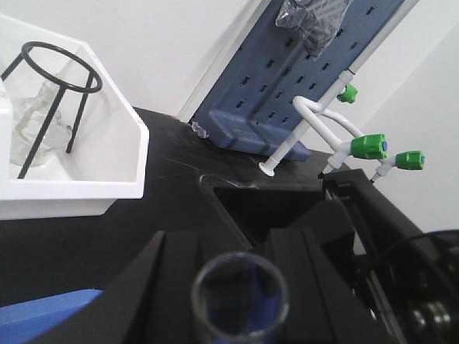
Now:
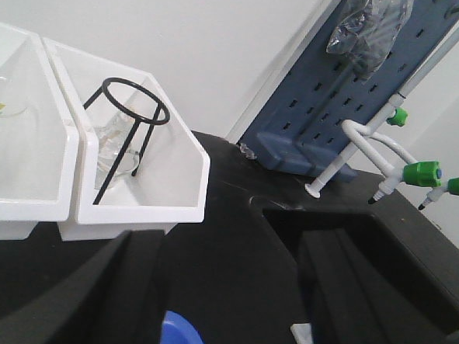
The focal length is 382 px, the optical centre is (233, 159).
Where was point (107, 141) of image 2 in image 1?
[34, 113]
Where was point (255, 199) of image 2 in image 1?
[206, 177]
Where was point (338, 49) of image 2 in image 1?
[287, 22]
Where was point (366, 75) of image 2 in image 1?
[316, 51]
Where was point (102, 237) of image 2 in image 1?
[27, 216]
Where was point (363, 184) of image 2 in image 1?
[317, 163]
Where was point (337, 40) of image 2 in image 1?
[286, 13]
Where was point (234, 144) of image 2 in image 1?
[186, 122]
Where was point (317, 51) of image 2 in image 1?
[267, 25]
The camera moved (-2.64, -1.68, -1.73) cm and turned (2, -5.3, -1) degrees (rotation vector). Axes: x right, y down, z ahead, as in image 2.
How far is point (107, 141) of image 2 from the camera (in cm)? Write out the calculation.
Same point in image 1: (34, 113)
Lens distortion: small
Corrected for the turn = (34, 113) rotated by (-2, 5.3, 1) degrees = (78, 125)
Parallax in x = 78 − 107 = -29 px
Pixels from centre = 78 − 233 = -155 px
Depth = (focal length × move right − pixels from centre × move ahead) ÷ parallax = (382 × (-2.64) − (-155) × (-1.73)) ÷ (-29) = (-1008.48 − 268.15) ÷ (-29) = -1276.63 ÷ (-29) = 44.0 cm
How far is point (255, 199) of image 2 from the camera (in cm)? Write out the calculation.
Same point in image 1: (206, 177)
Lens distortion: small
Corrected for the turn = (206, 177) rotated by (-2, 5.3, 1) degrees = (241, 190)
Parallax in x = 241 − 255 = -14 px
Pixels from centre = 241 − 233 = 8 px
Depth = (focal length × move right − pixels from centre × move ahead) ÷ parallax = (382 × (-2.64) − 8 × (-1.73)) ÷ (-14) = (-1008.48 − (-13.84)) ÷ (-14) = -994.64 ÷ (-14) = 71.0 cm
